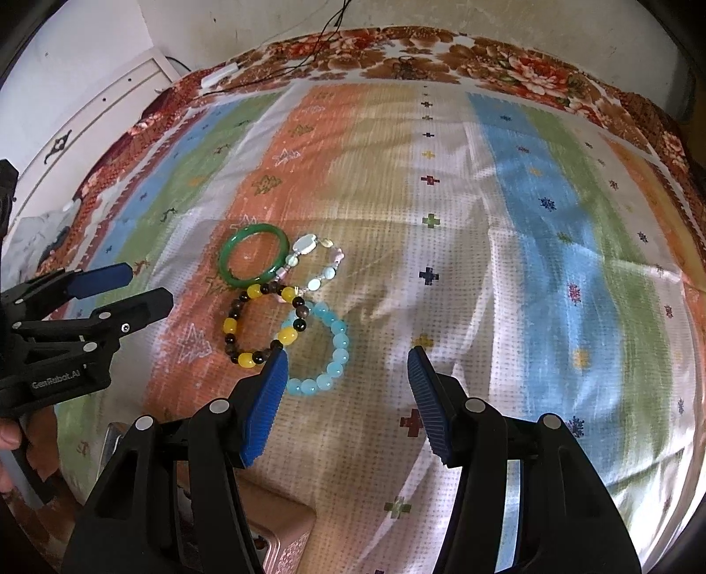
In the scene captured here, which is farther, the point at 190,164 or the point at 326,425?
the point at 190,164

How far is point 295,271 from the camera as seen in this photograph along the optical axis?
232 mm

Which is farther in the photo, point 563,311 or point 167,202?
point 167,202

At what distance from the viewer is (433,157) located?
28.7 cm

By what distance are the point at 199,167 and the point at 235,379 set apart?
1.150 feet

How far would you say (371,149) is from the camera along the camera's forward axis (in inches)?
12.12

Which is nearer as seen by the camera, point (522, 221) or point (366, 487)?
point (366, 487)

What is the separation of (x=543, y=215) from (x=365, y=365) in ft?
0.774

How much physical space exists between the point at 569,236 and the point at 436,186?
0.154 m

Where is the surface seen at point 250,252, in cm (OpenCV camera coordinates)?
(-9.9, -3.6, 25.2)

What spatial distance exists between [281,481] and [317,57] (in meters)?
0.883

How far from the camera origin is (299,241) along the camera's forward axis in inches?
9.48

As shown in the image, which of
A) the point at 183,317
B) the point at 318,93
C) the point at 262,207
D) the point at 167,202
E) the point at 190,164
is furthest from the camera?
the point at 318,93

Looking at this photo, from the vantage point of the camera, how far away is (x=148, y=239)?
0.935ft

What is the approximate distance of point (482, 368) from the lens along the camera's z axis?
0.169 metres

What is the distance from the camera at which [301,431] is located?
16.5cm

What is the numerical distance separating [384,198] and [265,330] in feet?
0.550

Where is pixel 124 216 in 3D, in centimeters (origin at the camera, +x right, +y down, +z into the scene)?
(-39.6, -12.7, 33.5)

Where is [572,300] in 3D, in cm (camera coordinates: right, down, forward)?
(19.2, 1.0, 17.9)

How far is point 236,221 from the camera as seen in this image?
27.8 centimetres

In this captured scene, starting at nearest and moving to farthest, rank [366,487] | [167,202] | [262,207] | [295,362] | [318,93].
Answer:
[366,487], [295,362], [262,207], [167,202], [318,93]

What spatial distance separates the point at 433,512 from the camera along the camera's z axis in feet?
0.390

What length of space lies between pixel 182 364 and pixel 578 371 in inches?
13.08
